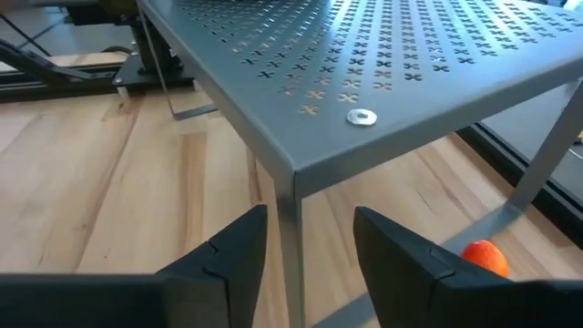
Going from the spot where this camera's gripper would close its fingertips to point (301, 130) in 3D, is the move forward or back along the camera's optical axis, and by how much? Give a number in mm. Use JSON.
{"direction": "back", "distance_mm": 22}

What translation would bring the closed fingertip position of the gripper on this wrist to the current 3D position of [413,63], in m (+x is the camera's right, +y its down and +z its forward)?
(0.041, -0.061, 0.013)

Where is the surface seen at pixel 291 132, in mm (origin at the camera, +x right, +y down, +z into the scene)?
(1, -10, 87)

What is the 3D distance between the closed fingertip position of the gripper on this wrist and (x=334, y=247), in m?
0.14

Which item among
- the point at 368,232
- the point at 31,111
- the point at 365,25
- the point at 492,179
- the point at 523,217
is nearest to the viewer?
the point at 368,232

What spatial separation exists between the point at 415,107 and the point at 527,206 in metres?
0.24

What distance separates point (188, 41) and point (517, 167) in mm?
303

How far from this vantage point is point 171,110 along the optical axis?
38.8 centimetres

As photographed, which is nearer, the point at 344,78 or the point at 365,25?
the point at 344,78

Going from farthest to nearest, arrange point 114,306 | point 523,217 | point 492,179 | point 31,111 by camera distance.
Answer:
point 31,111
point 492,179
point 523,217
point 114,306

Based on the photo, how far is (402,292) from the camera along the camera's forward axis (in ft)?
0.23

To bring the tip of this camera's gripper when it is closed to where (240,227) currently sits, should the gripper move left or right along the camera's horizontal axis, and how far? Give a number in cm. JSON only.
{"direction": "left", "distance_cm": 2.4}

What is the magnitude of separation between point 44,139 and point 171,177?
188 mm

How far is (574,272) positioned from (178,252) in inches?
11.69

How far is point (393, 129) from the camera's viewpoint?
3.45 inches

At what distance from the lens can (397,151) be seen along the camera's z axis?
9.3cm

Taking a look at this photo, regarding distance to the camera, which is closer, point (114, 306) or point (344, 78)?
point (114, 306)

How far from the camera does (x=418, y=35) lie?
0.496 ft

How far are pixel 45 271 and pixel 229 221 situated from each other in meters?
0.14

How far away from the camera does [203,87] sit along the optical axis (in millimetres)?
131

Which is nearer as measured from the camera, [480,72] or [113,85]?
[480,72]

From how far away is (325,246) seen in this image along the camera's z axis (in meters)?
0.23

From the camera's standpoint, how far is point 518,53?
0.427ft

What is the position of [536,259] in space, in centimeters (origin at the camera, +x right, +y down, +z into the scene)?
(18.8, 7.1, 22.3)

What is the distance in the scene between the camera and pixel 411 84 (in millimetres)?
108

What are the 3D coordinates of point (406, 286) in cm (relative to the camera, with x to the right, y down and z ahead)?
(2.8, 2.9, 6.9)

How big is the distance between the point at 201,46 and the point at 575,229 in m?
0.30
